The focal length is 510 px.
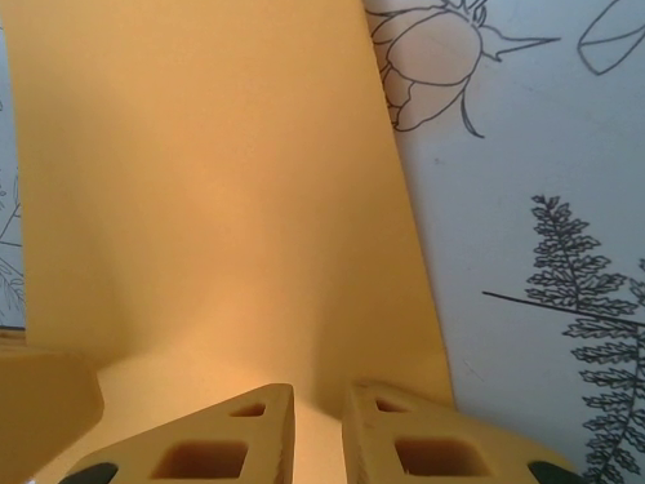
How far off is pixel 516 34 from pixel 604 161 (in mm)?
19

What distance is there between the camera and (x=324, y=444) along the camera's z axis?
0.326 ft

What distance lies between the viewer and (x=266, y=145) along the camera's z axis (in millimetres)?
87

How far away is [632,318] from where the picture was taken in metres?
0.065

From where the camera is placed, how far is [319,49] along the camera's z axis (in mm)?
77

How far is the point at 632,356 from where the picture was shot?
6.6 cm

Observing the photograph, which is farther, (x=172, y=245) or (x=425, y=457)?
(x=172, y=245)

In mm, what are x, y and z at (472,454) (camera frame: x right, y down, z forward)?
(21, 29, 71)

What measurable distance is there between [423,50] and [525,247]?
0.031 metres

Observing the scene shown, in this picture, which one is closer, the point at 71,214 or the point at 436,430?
the point at 436,430

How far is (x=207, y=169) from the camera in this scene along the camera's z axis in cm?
9.5

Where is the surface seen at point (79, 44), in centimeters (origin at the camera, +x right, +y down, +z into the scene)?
(-5.1, -4.2, 10.5)

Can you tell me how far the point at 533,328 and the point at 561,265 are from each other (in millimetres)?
10

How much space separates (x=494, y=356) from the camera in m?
0.077

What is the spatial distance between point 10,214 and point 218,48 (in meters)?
0.099

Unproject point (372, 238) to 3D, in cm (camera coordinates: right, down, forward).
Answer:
(0.8, -0.1, 8.1)

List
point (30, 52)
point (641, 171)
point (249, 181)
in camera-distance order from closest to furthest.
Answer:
1. point (641, 171)
2. point (249, 181)
3. point (30, 52)

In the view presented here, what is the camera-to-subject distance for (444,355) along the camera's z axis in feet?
0.267

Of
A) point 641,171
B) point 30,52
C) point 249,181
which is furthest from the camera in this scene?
point 30,52

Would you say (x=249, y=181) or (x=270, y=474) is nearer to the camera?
(x=270, y=474)

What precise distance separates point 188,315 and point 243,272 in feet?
0.068

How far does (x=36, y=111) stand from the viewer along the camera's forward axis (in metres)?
0.120
